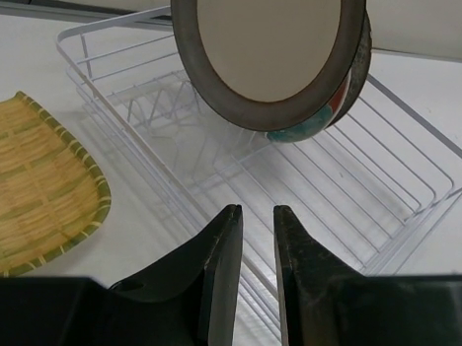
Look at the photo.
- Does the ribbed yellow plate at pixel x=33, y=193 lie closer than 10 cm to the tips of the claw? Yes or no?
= No.
